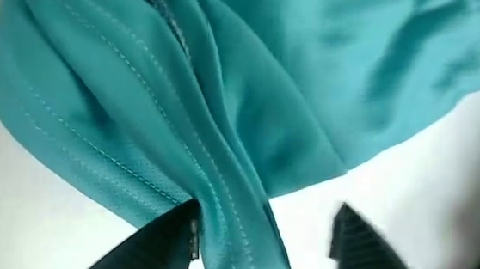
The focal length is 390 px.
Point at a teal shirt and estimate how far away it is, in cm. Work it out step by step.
Position in the image: (230, 242)
Edges: (1, 119), (437, 119)
Size in the image = 437 − 1 = 436 px
True size ≈ 15.3 cm
Depth = focal length × true size / size in the image = 390 × 15.3 / 436 = 13.7 cm
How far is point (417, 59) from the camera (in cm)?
13.5
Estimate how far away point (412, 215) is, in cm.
16.1
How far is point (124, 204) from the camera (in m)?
0.135
